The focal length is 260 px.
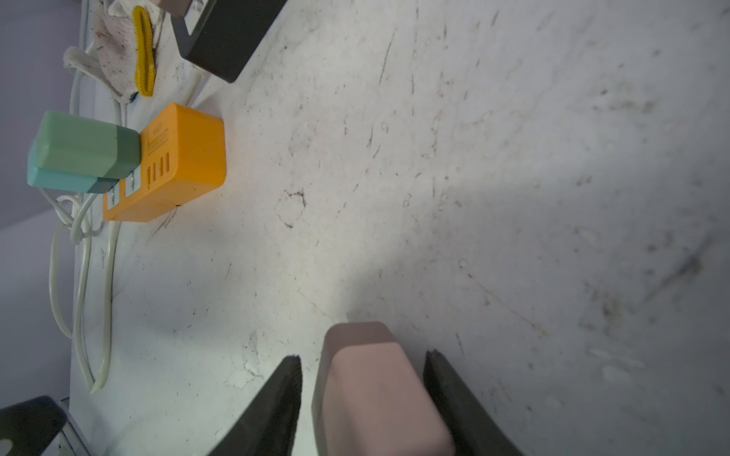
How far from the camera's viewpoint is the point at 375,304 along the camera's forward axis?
0.373 feet

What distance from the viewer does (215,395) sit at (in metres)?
0.180

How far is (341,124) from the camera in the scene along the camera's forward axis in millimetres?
128

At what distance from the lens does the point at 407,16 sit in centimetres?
11.0

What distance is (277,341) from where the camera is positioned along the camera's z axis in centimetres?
14.8

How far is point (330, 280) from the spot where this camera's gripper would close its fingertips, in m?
0.043

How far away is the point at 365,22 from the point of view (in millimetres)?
122

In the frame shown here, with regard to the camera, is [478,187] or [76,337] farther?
[76,337]

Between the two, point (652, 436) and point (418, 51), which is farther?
point (418, 51)

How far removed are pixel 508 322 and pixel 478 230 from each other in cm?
3.0

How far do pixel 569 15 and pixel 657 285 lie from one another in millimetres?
78

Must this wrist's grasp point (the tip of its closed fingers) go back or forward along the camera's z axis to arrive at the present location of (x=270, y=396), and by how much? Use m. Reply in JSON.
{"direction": "back", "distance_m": 0.018}

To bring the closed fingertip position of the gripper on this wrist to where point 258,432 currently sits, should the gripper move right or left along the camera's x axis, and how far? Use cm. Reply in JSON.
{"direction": "left", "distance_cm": 2.5}

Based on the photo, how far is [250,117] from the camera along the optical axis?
0.171 m

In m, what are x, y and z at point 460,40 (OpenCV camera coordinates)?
(0.038, -0.064, 0.098)

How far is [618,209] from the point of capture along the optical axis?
72 millimetres

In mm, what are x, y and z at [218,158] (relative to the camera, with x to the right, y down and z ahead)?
(-99, -41, 180)

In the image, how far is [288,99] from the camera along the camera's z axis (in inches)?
5.92

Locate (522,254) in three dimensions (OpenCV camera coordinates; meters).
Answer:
(0.053, 0.011, 0.084)

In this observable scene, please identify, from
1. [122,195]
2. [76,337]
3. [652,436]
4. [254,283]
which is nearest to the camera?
[652,436]

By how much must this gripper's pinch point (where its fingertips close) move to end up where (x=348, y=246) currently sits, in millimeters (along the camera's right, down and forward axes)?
(-4, -39, 28)

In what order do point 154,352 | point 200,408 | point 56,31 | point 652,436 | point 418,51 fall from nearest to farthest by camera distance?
point 652,436
point 418,51
point 200,408
point 154,352
point 56,31

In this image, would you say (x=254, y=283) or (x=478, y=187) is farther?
(x=254, y=283)

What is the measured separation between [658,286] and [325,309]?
0.117 metres

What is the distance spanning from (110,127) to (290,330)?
18.5 cm

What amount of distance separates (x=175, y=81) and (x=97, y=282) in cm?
30.6

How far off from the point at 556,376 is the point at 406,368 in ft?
0.150
